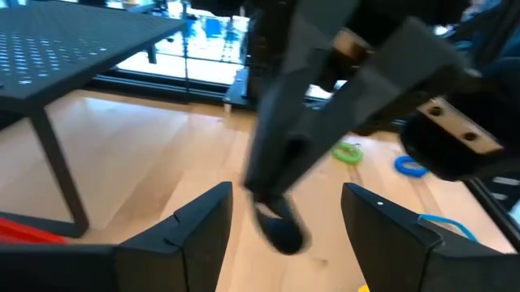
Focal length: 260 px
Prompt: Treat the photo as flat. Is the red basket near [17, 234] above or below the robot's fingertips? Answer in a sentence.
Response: In the photo, the red basket near [17, 234] is below the robot's fingertips.

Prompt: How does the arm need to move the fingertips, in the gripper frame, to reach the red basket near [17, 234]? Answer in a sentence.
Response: Travel 0.201 m to the left, 0.076 m down and 0.071 m forward.

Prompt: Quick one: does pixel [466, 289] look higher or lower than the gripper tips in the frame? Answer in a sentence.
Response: Pixel [466, 289] is lower in the frame.

